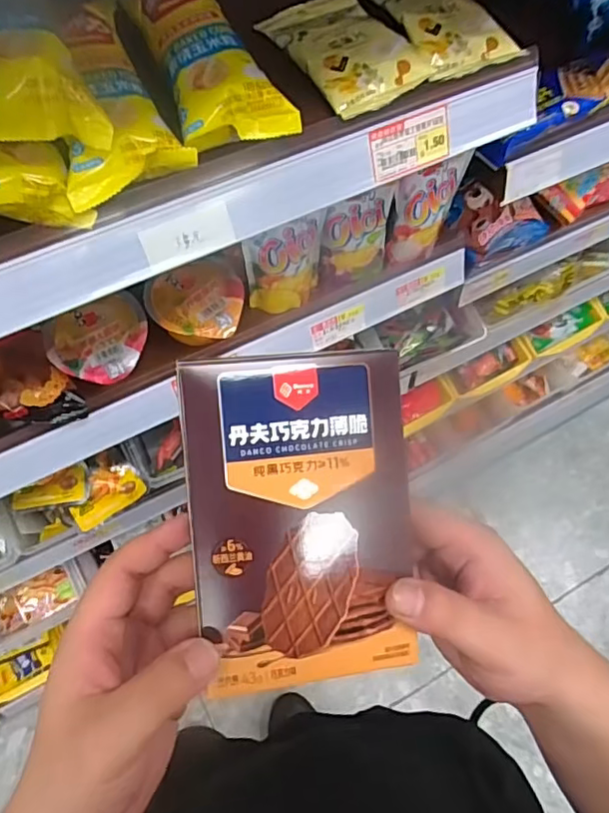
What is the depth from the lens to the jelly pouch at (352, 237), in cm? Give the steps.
Edge pixels: (395, 185), (327, 290)
True size across the view ≈ 12.1 cm
Apparent size = √((395 − 327)² + (290 − 185)²) = 125 px
Focal length ≈ 570 px
Depth = focal length × true size / apparent size = 570 × 12.1 / 125 = 55.2 cm
